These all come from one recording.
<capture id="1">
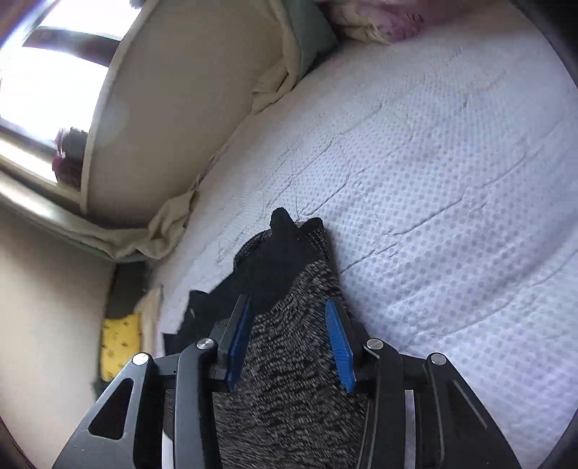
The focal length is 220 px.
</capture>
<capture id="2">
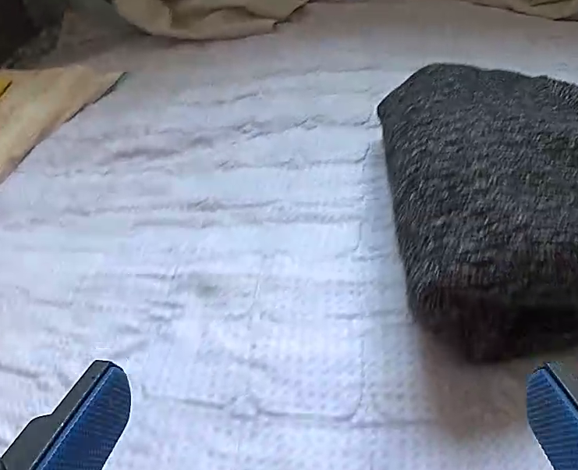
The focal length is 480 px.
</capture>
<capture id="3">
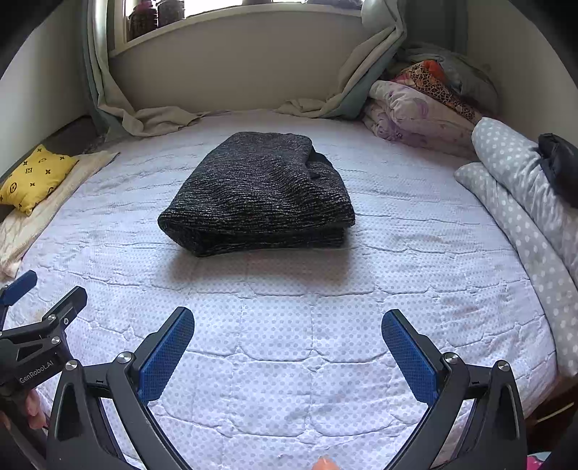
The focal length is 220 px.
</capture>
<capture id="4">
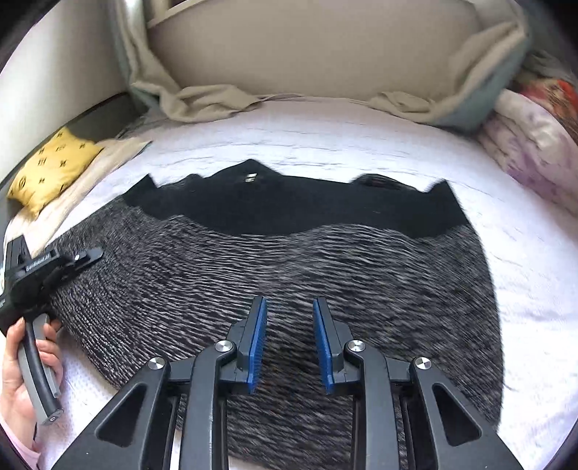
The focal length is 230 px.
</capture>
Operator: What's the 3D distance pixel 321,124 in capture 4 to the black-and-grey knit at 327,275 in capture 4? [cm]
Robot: 43.3 centimeters
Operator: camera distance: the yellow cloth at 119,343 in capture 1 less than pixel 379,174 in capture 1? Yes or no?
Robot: no
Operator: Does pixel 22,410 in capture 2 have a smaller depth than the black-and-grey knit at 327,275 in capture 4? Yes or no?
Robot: no
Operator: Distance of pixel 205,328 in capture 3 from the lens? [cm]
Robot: 20.9 centimeters
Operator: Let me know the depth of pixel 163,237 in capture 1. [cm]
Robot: 81.5 centimeters
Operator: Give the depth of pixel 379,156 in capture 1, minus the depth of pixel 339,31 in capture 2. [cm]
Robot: -58.7 centimeters
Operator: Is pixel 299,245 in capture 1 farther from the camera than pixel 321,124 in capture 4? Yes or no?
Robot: no
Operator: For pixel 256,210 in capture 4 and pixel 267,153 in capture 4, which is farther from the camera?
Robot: pixel 267,153 in capture 4
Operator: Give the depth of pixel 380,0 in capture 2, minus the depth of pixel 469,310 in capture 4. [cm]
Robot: 75.7 centimeters
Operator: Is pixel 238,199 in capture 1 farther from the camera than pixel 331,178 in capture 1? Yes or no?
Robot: yes
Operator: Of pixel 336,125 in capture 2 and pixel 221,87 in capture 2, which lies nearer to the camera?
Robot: pixel 336,125 in capture 2
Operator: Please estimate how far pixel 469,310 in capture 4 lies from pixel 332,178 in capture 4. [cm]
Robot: 23.7 centimeters
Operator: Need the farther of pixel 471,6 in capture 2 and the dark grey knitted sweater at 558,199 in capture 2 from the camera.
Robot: pixel 471,6 in capture 2
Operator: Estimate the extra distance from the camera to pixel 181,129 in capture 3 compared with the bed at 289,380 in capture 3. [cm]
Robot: 55.7 centimeters
